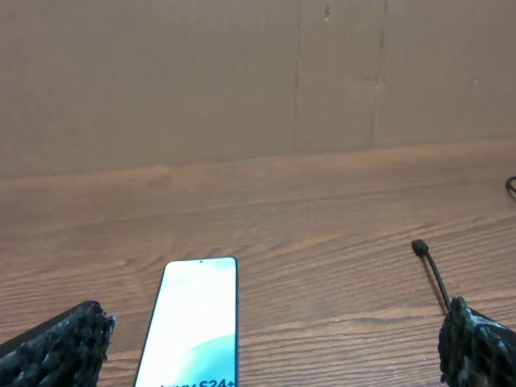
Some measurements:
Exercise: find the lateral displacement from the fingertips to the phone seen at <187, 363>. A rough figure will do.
left: 7 centimeters
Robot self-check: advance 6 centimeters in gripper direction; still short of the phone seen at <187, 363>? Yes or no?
yes
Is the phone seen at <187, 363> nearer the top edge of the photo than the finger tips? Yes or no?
no
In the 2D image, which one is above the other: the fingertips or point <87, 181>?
point <87, 181>
